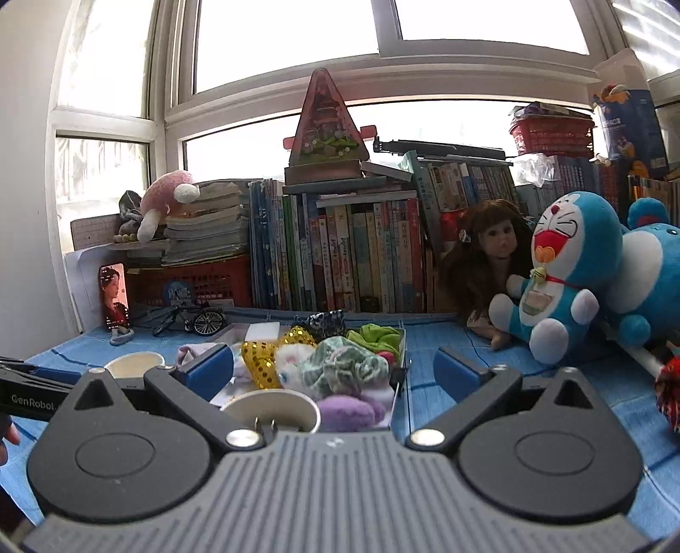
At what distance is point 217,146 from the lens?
873mm

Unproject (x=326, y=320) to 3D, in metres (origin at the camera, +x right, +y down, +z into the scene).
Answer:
(-0.014, 0.070, 0.447)

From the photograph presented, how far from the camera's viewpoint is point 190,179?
679 millimetres

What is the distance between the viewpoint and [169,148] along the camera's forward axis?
872mm

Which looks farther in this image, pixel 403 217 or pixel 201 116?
pixel 201 116

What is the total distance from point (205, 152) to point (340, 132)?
0.48 meters

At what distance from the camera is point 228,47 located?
2.671ft

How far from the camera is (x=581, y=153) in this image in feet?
1.73

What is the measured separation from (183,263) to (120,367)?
0.39 metres

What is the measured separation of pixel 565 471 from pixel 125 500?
75 millimetres

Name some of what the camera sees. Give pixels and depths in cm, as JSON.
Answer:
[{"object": "tray", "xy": [402, 340], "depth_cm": 44.7}]

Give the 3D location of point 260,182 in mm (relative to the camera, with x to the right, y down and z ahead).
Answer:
(-156, -182, 620)

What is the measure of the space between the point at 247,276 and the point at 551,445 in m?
0.66

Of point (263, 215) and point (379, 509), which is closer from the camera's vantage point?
point (379, 509)

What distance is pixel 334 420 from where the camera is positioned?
0.25 meters

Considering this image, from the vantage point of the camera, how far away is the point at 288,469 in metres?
0.05

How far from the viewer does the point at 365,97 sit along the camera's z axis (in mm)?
731

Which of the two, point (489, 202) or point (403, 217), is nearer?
point (489, 202)
